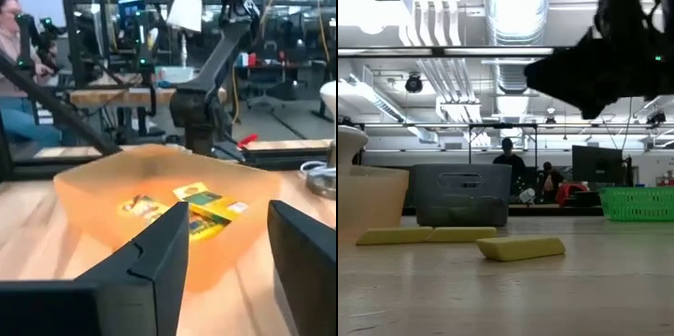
Question: camera image wise should i go up or down to be aiming at the orange tray @ x=95, y=220
[A] up [B] down
Answer: B

Question: How far ahead of your fingertips is the orange tray @ x=95, y=220, counting only the way the gripper faces?
[A] 18.1 inches [B] 8.7 inches
Answer: B

Question: Where's the orange tray @ x=95, y=220 relative to the claw, left or right?
[A] right [B] left
Answer: B

